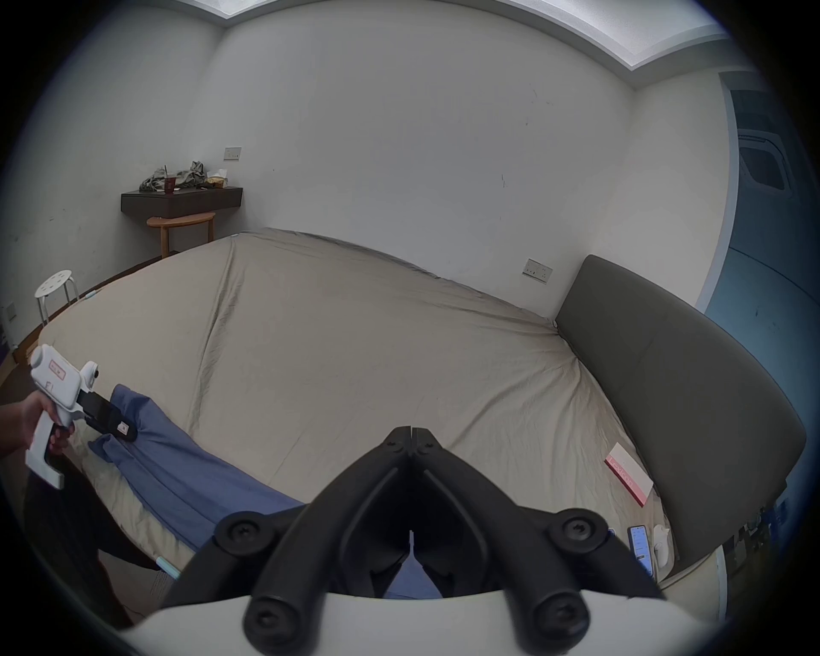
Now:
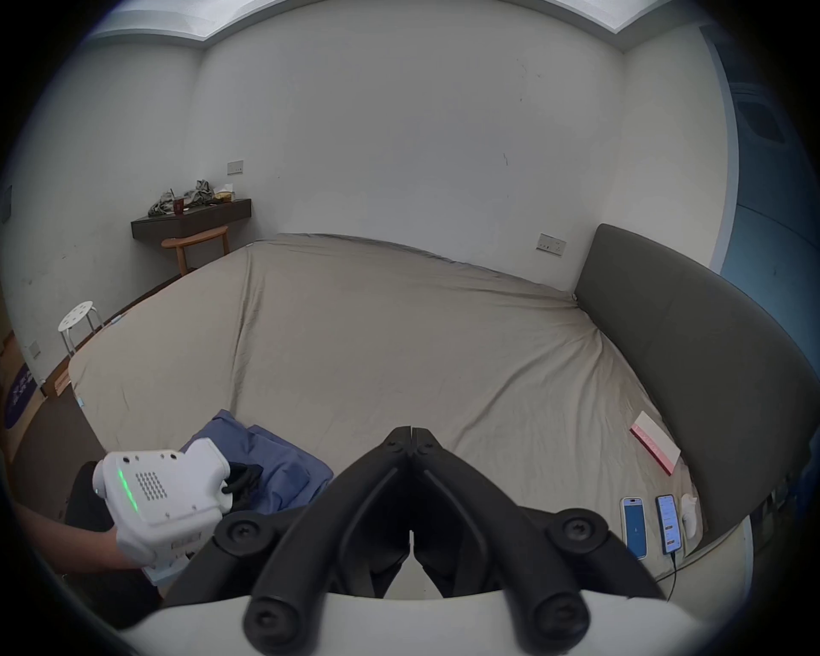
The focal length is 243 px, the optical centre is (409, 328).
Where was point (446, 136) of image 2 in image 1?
[447, 151]
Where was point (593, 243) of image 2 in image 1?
[580, 272]
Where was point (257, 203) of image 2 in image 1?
[248, 193]
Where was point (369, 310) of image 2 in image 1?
[348, 319]
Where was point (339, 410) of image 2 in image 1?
[309, 423]
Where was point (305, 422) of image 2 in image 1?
[272, 433]
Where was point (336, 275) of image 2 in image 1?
[319, 278]
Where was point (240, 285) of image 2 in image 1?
[219, 276]
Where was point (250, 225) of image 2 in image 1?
[238, 215]
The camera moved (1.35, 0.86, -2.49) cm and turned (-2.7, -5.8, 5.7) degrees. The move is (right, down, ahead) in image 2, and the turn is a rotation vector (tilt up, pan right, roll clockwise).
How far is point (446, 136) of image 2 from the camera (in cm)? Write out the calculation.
Same point in image 1: (447, 151)
Lens distortion: too large to triangulate
Depth: about 102.8 cm
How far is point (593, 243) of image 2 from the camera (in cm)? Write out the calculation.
Same point in image 1: (580, 272)
Lens distortion: too large to triangulate
Depth: about 111.3 cm
